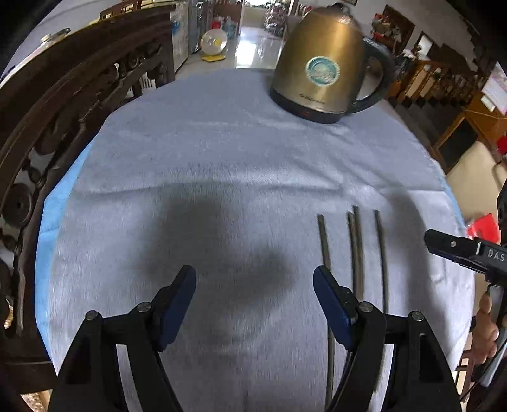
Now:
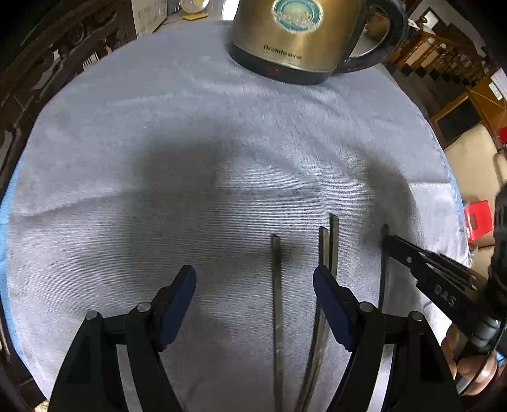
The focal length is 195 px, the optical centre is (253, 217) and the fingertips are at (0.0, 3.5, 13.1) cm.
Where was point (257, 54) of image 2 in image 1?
[294, 100]
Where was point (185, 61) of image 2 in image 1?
[239, 100]
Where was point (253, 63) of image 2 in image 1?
[291, 107]
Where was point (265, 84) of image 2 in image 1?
[300, 122]
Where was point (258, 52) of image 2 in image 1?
[295, 99]
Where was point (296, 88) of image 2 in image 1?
[321, 125]
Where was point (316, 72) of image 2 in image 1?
[334, 113]
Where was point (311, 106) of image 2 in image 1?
[332, 138]
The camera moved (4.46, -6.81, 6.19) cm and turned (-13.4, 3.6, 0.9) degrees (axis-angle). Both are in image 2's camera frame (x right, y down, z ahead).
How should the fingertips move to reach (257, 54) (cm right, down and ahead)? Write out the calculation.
Match in image 1: (294, 100)
Lens distortion: too large to triangulate
Depth by eye ≈ 16.7 cm
Right of the camera ≈ 0.5 cm
Down from the camera ≈ -18.9 cm
From the fingertips = (right, down, depth) − fingertips = (0.5, -18.9, 16.7) − (0.0, 3.5, 13.1) = (0.5, -22.4, 3.6) cm
Between the fingers? no
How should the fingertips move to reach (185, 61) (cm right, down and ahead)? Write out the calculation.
Match in image 1: (239, 100)
Lens distortion: too large to triangulate
Depth by eye ≈ 18.0 cm
Right of the camera ≈ -8.8 cm
Down from the camera ≈ -20.1 cm
From the fingertips = (right, down, depth) − fingertips = (-8.8, -20.1, 18.0) − (0.0, 3.5, 13.1) = (-8.8, -23.6, 4.9) cm
Between the fingers? no
